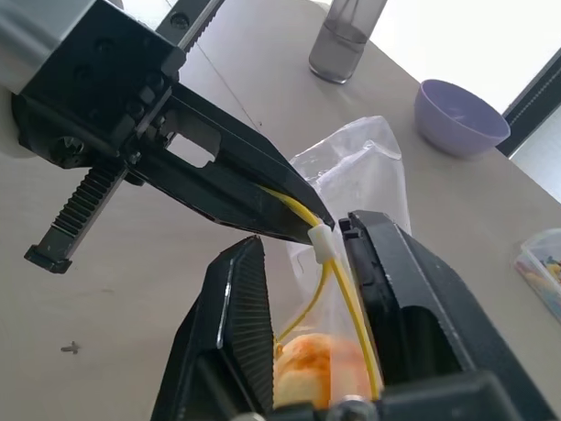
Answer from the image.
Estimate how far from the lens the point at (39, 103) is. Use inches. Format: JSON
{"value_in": 3.6}

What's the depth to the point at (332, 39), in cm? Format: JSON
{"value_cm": 50.4}

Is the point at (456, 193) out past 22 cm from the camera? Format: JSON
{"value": true}

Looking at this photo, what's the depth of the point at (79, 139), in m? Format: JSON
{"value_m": 0.106}

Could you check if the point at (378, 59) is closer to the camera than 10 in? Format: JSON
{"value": false}

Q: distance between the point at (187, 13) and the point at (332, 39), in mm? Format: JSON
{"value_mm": 448}

